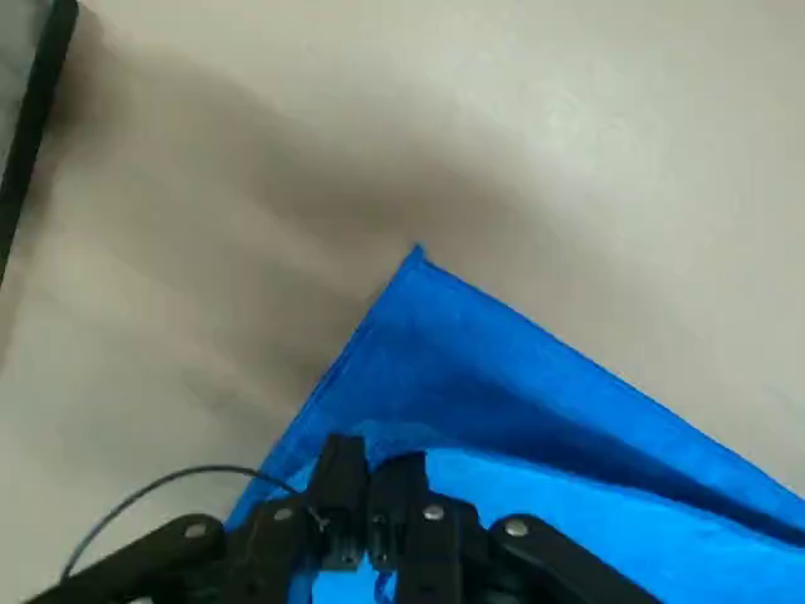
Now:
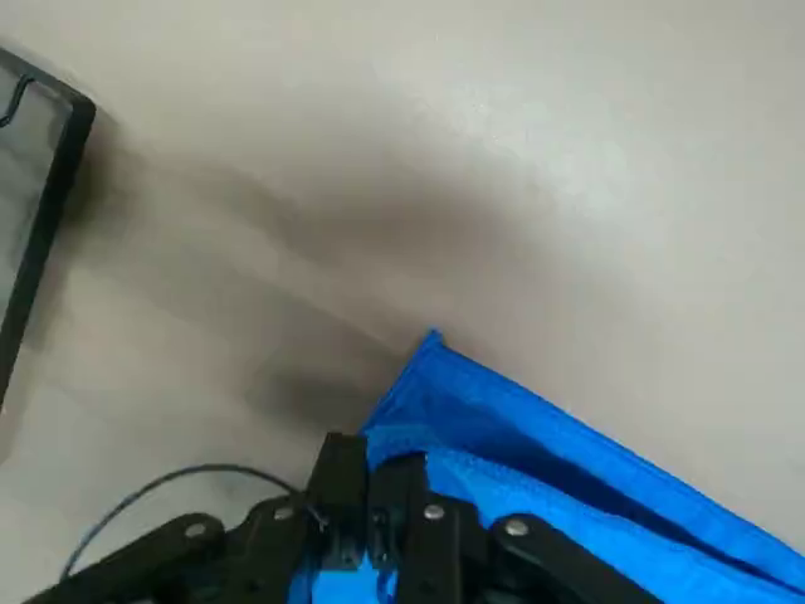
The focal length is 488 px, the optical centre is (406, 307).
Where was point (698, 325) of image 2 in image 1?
[690, 246]
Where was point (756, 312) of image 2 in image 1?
[749, 234]
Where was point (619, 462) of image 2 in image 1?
[604, 387]
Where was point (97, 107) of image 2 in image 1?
[80, 5]
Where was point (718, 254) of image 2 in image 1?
[714, 172]
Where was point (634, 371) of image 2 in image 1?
[623, 294]
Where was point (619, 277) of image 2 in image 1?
[611, 195]
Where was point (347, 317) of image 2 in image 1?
[335, 233]
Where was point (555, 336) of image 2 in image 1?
[544, 256]
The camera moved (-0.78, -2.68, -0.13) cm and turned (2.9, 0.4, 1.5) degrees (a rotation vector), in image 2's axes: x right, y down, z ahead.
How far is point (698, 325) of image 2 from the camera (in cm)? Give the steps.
In image 1: (690, 246)
Lens distortion: small
Without the rotation = (690, 246) rotated by (-2.9, -0.4, -1.5) degrees = (683, 264)
Disparity in y = 264 − 325 = -61 px
Pixels from centre = 264 − 307 = -43 px
Depth = (focal length × move down − pixels from centre × move ahead) / disparity = (488 × (-2.68) − (-43) × (-0.13)) / (-61) = (-1307.84 − 5.59) / (-61) = -1313.43 / (-61) = 21.5 cm
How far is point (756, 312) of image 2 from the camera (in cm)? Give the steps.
In image 1: (749, 234)
Lens distortion: small
Without the rotation = (749, 234) rotated by (-2.9, -0.4, -1.5) degrees = (740, 251)
Disparity in y = 251 − 312 = -61 px
Pixels from centre = 251 − 307 = -56 px
Depth = (focal length × move down − pixels from centre × move ahead) / disparity = (488 × (-2.68) − (-56) × (-0.13)) / (-61) = (-1307.84 − 7.28) / (-61) = -1315.12 / (-61) = 21.6 cm
